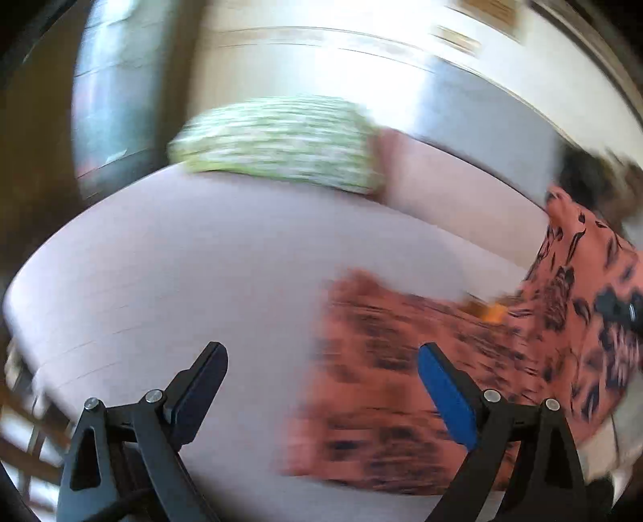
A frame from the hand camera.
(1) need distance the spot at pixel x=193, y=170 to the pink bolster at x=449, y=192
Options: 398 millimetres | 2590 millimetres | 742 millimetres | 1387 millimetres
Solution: 742 millimetres
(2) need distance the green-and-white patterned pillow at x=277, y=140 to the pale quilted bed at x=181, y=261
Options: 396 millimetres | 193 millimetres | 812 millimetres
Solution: 396 millimetres
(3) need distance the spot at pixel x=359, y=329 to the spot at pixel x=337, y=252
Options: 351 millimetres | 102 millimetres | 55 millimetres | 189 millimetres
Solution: 189 millimetres
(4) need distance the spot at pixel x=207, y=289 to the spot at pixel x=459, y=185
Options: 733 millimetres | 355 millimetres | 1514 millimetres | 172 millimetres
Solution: 733 millimetres
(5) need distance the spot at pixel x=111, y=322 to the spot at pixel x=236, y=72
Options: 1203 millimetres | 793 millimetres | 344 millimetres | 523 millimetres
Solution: 1203 millimetres
